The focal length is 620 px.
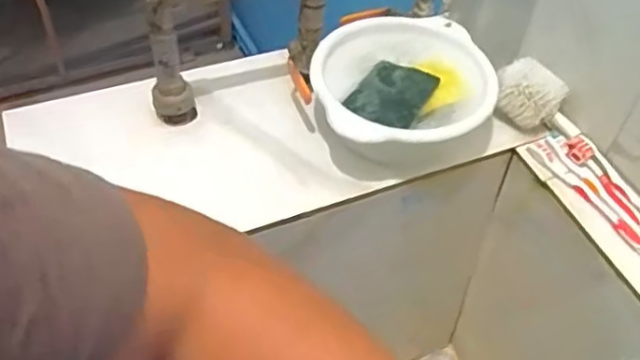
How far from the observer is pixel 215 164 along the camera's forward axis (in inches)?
27.62

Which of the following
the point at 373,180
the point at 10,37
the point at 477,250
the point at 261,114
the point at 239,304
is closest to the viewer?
the point at 239,304

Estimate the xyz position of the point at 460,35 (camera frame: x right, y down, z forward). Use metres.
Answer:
(0.170, -0.175, 0.750)

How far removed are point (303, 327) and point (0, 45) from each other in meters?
1.877

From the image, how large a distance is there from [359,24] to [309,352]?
0.533 meters

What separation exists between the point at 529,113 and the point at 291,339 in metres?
0.524

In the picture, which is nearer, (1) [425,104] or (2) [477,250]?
(1) [425,104]

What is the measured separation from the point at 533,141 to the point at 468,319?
353mm

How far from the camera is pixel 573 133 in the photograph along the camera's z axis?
72.4cm

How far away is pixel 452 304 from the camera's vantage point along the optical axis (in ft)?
3.080

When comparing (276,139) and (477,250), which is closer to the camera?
(276,139)

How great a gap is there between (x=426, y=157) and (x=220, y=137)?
9.36 inches

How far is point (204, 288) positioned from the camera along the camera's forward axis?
0.276 meters

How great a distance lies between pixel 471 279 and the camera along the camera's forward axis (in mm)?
904

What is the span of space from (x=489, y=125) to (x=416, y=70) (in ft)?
0.363

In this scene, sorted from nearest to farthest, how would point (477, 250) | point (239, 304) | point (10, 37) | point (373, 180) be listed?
point (239, 304)
point (373, 180)
point (477, 250)
point (10, 37)

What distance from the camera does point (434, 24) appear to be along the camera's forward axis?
2.458ft

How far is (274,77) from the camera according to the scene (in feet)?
2.587

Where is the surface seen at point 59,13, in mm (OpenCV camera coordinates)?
(-781, -499, 1895)

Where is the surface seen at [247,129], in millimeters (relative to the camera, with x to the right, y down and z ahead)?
(-85, -59, 736)

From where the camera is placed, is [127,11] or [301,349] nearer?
[301,349]

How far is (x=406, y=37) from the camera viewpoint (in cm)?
74.8

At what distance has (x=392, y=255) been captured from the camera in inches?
31.21
